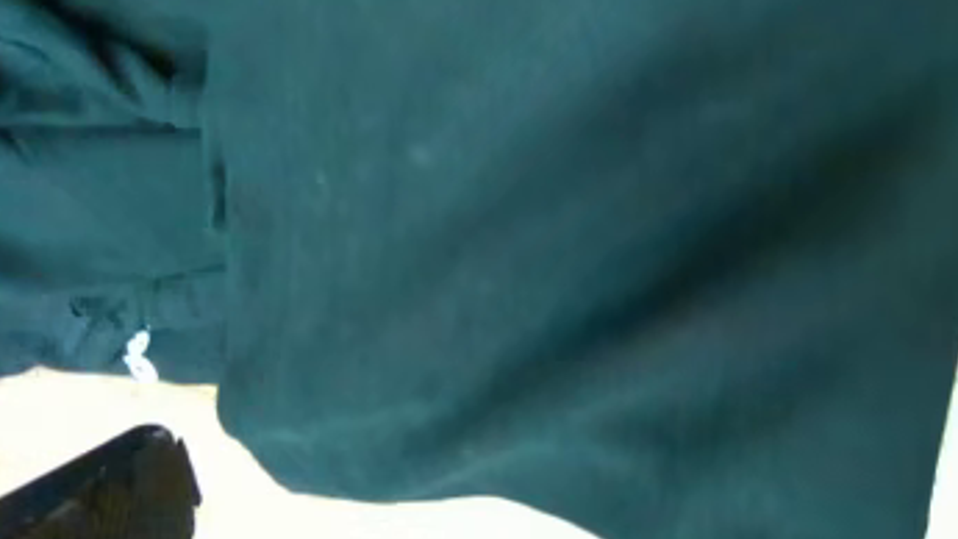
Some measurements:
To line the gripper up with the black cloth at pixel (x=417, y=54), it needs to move 5 cm to the left.
